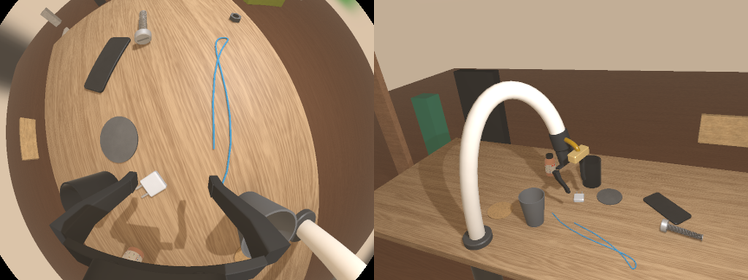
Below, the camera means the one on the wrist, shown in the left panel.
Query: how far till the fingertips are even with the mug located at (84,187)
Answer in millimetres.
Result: roughly 22 mm
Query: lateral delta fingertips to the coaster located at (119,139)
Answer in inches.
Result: 4.5 in left
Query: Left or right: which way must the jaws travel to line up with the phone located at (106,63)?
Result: left
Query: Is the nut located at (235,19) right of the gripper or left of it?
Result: right
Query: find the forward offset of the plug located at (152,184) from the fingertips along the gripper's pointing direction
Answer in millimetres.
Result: roughly 86 mm
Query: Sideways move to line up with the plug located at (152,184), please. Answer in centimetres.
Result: 4.4 cm left
